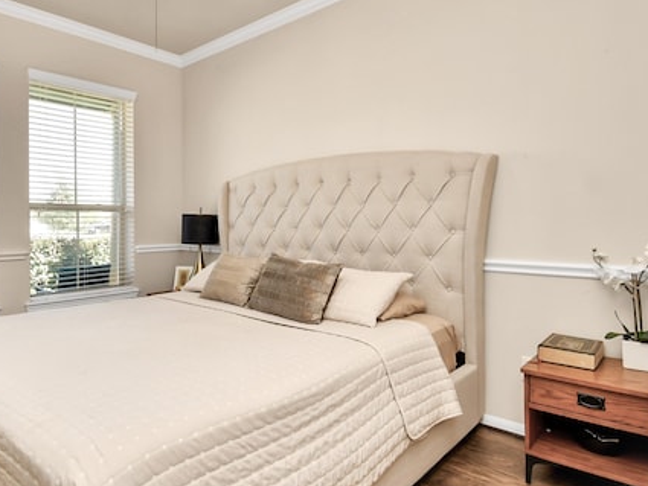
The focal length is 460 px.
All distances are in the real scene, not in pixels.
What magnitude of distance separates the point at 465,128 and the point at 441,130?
15 cm

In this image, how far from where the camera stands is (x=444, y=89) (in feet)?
9.26

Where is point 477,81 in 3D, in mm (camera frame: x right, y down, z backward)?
(866, -930, -2705)

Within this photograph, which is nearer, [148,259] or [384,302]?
[384,302]

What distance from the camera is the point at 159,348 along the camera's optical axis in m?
1.87

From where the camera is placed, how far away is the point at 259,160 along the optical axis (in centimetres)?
381

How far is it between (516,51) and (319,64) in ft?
4.50

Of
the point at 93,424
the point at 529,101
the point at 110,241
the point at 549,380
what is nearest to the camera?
the point at 93,424

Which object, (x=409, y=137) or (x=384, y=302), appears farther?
(x=409, y=137)

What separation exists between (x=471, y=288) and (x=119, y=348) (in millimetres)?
1843

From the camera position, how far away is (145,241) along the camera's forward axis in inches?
166

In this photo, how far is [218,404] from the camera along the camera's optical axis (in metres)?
1.33

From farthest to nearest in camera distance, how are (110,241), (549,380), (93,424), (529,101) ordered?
(110,241), (529,101), (549,380), (93,424)

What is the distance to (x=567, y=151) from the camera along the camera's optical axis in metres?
2.45

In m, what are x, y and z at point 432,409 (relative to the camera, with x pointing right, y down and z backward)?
(0.47, 0.74, -2.14)

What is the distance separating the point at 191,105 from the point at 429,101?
8.27 ft

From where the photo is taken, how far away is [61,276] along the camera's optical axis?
3.63m

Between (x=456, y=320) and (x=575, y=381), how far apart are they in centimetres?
69

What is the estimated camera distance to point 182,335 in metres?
2.09

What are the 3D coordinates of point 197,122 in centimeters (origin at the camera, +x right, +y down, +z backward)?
(-125, -118, -433)

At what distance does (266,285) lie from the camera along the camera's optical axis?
8.87 ft

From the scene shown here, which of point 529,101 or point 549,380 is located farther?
point 529,101

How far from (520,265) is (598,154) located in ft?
2.16
